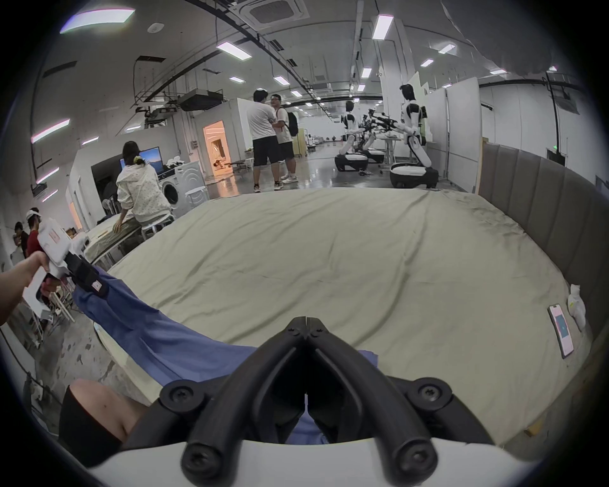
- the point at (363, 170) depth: 354.1 cm
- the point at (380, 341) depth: 25.2 cm
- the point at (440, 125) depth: 226.8 cm
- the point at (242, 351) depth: 25.9 cm
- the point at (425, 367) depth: 19.3 cm
